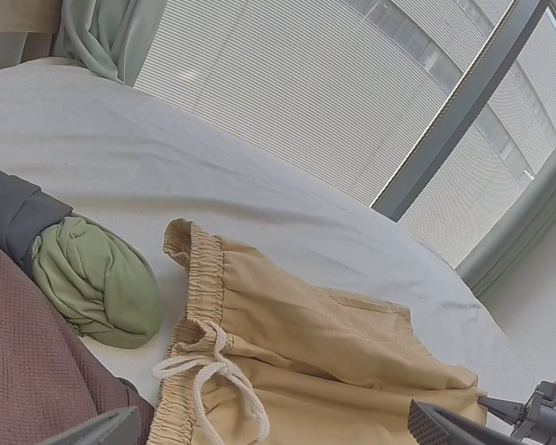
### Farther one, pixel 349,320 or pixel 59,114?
pixel 59,114

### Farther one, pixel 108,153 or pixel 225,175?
pixel 225,175

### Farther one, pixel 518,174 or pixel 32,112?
pixel 518,174

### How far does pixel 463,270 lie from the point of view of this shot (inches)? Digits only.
63.7

